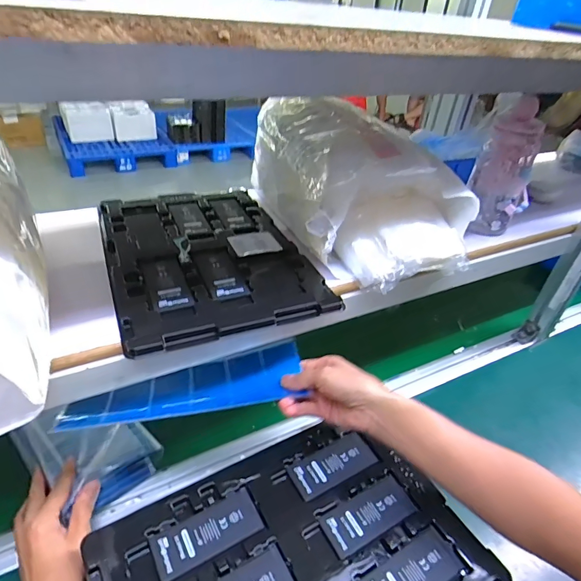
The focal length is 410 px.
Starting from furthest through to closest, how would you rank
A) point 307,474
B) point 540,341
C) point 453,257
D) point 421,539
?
point 540,341, point 453,257, point 307,474, point 421,539

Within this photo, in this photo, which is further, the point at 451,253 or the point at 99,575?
the point at 451,253

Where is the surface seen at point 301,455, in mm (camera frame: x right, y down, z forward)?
(12, 186, 466)

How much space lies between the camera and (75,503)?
444 millimetres

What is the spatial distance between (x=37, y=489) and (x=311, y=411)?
322 mm

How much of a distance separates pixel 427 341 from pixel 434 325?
0.143ft

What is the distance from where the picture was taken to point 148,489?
51.8cm

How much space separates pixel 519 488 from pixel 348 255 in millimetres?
292

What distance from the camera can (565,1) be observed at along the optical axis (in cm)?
75.3

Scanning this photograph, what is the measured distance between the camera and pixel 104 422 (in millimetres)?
413

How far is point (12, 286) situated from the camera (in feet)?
1.005

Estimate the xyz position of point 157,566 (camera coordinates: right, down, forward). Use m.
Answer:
(-0.118, 0.245, 0.367)

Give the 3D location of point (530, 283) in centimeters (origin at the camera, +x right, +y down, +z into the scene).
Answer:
(60.1, -1.7, 103.5)

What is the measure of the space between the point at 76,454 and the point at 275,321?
30.1 centimetres

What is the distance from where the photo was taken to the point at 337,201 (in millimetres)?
451

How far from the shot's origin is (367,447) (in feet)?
1.582

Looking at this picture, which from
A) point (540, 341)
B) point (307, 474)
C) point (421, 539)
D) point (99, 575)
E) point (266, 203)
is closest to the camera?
point (99, 575)

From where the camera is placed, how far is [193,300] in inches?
17.34

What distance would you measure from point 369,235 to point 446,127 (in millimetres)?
498

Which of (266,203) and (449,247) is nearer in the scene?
(449,247)

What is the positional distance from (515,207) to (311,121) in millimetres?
316

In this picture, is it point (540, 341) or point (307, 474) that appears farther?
point (540, 341)

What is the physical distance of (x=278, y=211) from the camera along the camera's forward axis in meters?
0.602
